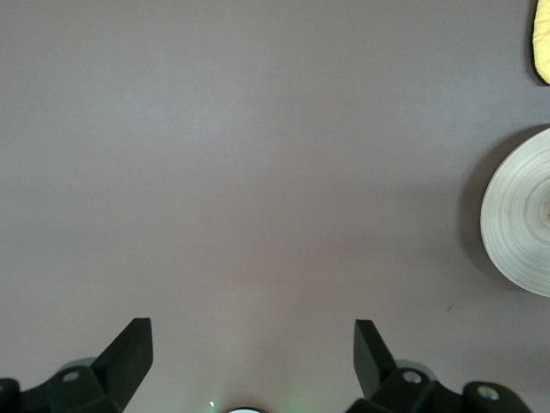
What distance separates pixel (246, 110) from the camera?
0.604m

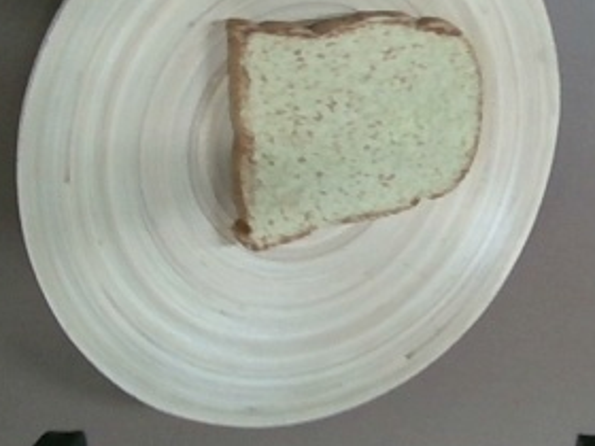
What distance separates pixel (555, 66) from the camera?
0.464m

